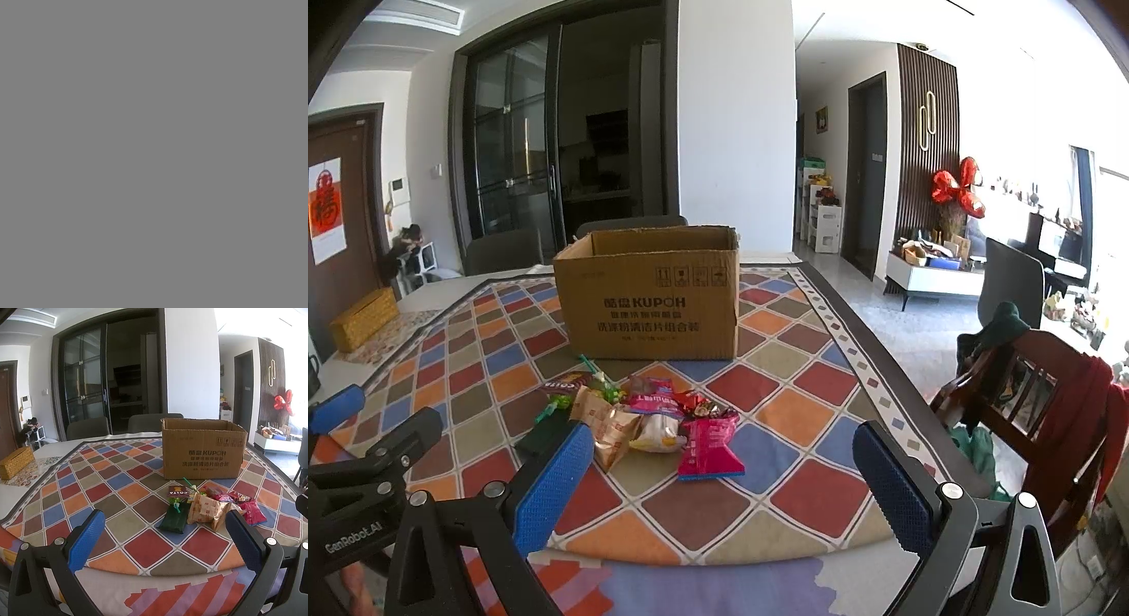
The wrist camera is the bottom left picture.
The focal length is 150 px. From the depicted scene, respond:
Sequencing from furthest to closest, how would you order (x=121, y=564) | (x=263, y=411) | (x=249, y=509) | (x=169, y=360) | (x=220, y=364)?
(x=220, y=364) → (x=263, y=411) → (x=169, y=360) → (x=249, y=509) → (x=121, y=564)

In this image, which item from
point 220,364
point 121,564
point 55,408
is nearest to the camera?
point 121,564

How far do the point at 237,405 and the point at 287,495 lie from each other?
11.669ft

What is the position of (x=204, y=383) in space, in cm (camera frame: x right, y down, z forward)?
(53.1, -86.8, 135.9)

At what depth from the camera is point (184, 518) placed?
0.890 feet

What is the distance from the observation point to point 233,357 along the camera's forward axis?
249.6 cm

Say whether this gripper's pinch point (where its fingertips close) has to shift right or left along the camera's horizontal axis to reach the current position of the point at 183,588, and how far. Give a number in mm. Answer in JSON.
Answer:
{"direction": "right", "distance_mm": 31}

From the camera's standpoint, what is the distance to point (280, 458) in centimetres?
197.1

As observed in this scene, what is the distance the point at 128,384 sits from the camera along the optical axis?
3.25 meters

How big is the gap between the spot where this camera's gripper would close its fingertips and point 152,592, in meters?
0.15

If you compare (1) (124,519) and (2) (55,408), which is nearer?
(1) (124,519)

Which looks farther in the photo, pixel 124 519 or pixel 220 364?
pixel 220 364

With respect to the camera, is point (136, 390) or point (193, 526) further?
point (136, 390)

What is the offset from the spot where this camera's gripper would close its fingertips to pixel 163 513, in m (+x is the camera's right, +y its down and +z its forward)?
(0.009, 0.071, 0.173)

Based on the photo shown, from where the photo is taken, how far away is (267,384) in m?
1.73

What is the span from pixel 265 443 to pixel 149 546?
2.53m

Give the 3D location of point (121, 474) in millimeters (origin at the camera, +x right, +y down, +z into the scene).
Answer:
(-106, 41, 460)

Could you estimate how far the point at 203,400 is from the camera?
145.1cm

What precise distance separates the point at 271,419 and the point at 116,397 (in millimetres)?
3571

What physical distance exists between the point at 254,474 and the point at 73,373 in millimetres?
2172

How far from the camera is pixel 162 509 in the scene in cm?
31.4

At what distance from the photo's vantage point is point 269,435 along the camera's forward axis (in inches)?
70.89

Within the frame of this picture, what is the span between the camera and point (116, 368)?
3.02 meters

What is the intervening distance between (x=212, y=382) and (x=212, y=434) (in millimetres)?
1387

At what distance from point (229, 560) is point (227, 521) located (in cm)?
15.9

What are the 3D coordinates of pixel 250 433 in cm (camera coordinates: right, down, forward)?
(193.1, -61.2, 244.5)

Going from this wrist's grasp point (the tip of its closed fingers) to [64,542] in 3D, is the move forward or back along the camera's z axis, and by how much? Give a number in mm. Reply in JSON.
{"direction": "back", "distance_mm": 67}
